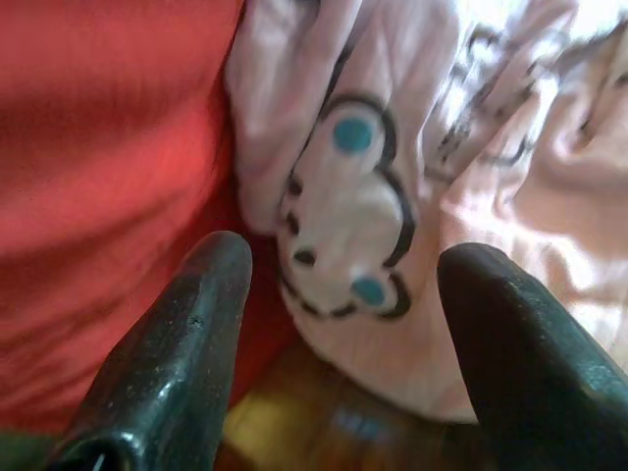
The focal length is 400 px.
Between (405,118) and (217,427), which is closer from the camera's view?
(217,427)

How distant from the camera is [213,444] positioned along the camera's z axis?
0.230 feet

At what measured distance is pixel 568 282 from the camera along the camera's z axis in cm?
23.2

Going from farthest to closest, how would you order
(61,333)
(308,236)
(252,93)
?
(308,236), (252,93), (61,333)

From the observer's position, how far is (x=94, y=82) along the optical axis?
14.0 centimetres

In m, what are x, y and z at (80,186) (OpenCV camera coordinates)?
(-0.099, -0.020, 0.168)

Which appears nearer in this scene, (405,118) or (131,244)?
(131,244)

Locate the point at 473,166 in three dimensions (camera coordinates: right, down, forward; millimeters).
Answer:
(108, -47, 270)

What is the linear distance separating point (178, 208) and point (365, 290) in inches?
6.19

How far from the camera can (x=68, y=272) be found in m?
0.20

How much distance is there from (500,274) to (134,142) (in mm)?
173

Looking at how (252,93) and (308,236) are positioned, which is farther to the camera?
(308,236)

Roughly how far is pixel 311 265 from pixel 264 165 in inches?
3.72

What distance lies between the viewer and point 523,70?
11.19 inches

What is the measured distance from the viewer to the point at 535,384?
6.3cm

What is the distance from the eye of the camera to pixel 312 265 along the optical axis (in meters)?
0.34

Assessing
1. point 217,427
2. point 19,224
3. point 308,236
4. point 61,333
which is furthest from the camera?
point 308,236

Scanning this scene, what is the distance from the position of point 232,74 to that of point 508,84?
0.642 ft

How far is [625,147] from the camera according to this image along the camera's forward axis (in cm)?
24.2

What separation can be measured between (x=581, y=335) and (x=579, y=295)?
0.651 feet

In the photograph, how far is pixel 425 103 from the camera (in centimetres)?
27.4

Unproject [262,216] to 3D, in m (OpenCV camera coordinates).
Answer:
(-0.046, -0.016, 0.346)

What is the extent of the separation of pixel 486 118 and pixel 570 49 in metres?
0.09
